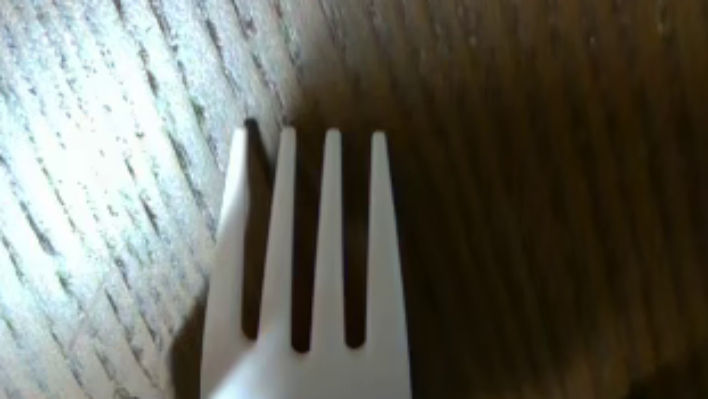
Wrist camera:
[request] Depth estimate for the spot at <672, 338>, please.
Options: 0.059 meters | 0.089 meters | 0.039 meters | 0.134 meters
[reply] 0.089 meters
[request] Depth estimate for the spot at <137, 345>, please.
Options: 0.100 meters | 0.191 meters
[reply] 0.100 meters
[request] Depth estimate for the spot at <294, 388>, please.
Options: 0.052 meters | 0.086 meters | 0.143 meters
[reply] 0.086 meters
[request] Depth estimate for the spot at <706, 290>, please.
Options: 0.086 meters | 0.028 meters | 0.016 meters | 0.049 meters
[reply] 0.086 meters
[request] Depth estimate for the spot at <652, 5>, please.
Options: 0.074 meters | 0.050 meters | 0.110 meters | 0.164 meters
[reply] 0.074 meters
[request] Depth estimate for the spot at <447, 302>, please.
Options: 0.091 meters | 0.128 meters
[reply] 0.091 meters
